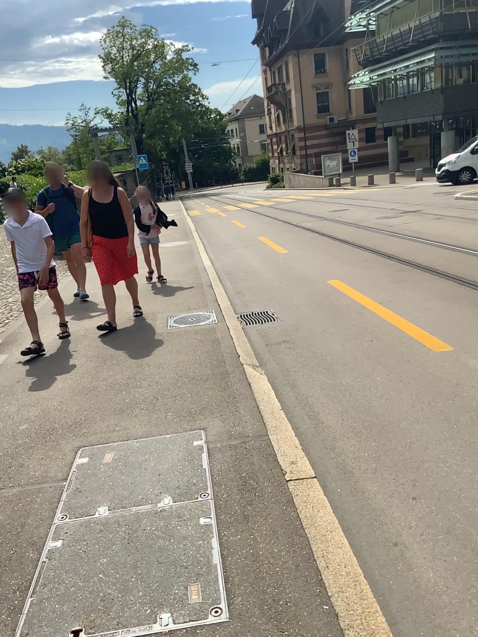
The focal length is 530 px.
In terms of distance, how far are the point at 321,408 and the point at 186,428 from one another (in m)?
0.89

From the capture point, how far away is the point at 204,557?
208 cm

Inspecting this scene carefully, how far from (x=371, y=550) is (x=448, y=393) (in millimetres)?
1535

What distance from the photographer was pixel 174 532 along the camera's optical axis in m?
2.24

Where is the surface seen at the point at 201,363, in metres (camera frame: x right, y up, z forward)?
(-0.29, -0.41, 4.20)

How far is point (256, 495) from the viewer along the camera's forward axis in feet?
8.02

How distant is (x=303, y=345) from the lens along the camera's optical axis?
452 cm

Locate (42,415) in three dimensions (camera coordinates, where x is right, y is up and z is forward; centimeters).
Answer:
(-128, -68, 347)

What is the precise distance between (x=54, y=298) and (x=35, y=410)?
131 cm

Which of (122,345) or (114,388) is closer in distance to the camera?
(114,388)

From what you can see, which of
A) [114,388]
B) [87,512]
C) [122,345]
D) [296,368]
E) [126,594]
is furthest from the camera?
[122,345]

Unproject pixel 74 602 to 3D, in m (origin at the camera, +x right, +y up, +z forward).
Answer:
(-0.59, -1.05, 1.90)

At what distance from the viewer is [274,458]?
2742 millimetres

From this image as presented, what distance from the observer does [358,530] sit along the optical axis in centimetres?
226

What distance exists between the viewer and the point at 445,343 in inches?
166

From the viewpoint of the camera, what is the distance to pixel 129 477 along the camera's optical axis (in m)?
2.69

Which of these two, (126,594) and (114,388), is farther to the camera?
(114,388)

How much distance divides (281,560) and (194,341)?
113 inches

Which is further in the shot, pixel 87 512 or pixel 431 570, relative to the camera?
pixel 87 512

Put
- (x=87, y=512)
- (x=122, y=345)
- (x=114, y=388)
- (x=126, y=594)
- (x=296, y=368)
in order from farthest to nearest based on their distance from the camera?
(x=122, y=345), (x=296, y=368), (x=114, y=388), (x=87, y=512), (x=126, y=594)

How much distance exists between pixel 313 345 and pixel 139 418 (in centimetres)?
177

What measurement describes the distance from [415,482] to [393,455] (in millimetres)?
260

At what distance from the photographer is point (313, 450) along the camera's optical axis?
9.59 ft
